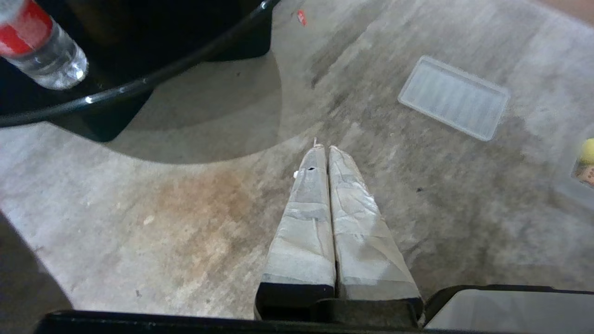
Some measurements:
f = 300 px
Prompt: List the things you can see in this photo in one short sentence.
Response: A bottle with a red label on a black surface, a translucent ribbed rectangular item on the floor, part of a clear container, and a gripper with taped fingers.

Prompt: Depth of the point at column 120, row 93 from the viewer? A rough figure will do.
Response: 36cm

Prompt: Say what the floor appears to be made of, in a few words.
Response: Concrete, by the look of it

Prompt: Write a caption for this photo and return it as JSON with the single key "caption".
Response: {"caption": "A robot gripper with tape-wrapped fingers points down at a stained grey floor beside a black surface."}

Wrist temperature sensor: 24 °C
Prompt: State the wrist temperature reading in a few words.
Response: 24 °C

